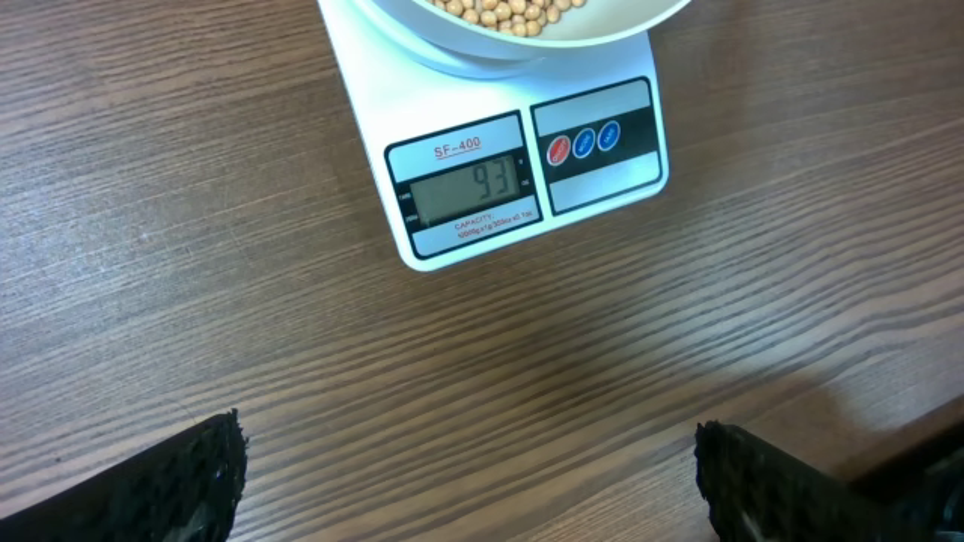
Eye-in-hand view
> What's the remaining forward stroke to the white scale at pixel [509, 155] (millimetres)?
Along where the gripper points, the separation between its tips and the white scale at pixel [509, 155] is 165 millimetres.
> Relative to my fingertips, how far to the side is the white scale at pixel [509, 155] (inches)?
With respect to the gripper tips, the lateral displacement of the white scale at pixel [509, 155] is 0.5 inches to the right.
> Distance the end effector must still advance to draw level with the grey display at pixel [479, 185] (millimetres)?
Counting only the direction the gripper points, the grey display at pixel [479, 185] is ahead of the jaw tips by 158 millimetres.
